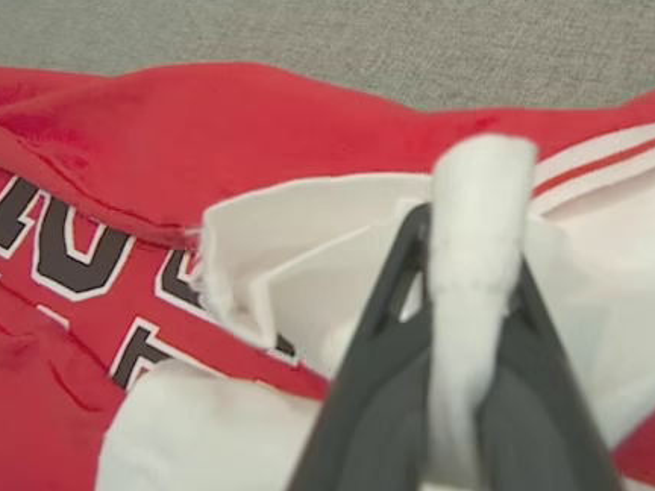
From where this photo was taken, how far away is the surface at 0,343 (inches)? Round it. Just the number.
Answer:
10
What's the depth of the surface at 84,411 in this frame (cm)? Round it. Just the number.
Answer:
21
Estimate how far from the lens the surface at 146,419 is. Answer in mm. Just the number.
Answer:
159
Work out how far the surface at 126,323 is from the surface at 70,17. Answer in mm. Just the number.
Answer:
186
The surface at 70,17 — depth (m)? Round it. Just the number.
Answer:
0.35
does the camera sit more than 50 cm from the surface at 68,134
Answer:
No
